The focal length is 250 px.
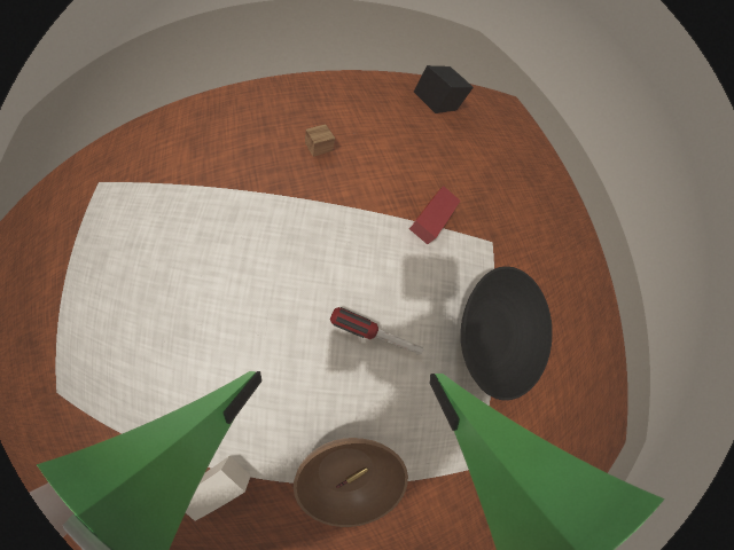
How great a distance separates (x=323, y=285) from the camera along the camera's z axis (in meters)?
0.247

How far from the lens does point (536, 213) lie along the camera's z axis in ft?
1.208

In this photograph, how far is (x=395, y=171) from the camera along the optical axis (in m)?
0.307

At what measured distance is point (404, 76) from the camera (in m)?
0.380

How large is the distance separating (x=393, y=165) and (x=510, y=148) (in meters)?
0.291

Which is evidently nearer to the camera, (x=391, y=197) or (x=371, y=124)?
(x=391, y=197)

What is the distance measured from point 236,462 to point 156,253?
238 mm

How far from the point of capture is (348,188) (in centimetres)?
28.3

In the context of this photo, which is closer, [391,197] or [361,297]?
[361,297]

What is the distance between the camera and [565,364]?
0.312 meters

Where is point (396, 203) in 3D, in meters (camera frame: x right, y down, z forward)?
(0.036, -0.087, 0.294)

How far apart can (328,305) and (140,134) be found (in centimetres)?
39.8

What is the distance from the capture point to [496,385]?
0.794 ft

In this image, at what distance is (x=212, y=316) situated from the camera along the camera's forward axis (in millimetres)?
212

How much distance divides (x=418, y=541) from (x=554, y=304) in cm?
41.5

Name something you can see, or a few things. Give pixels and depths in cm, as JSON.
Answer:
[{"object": "block", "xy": [218, 488], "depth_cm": 14.1}, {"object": "box", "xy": [442, 88], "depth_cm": 31.8}, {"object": "bowl", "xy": [356, 494], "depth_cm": 19.3}, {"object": "screwdriver", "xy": [368, 329], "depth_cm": 23.0}]

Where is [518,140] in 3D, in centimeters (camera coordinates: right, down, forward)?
(33.2, -29.5, 42.2)
